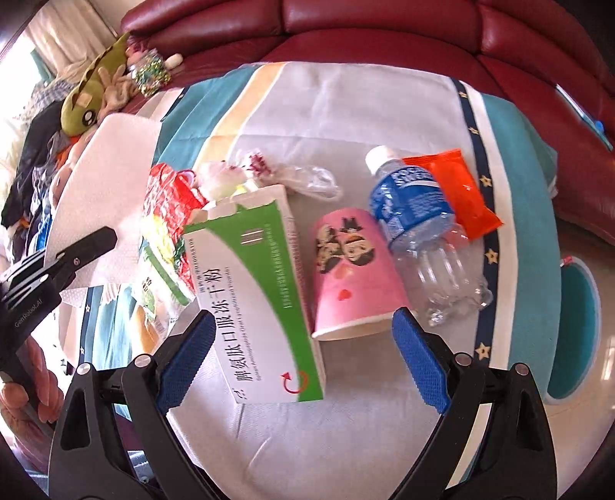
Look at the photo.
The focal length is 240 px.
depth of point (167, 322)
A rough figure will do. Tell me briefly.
Around 21 cm.
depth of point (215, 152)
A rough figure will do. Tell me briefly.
Around 29 cm.
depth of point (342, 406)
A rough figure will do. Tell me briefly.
Around 17 cm.
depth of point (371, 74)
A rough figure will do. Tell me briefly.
Around 30 cm.
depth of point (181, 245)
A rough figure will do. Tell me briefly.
Around 18 cm.
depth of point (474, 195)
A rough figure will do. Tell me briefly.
Around 18 cm.
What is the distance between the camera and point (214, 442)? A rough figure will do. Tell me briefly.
17 cm.
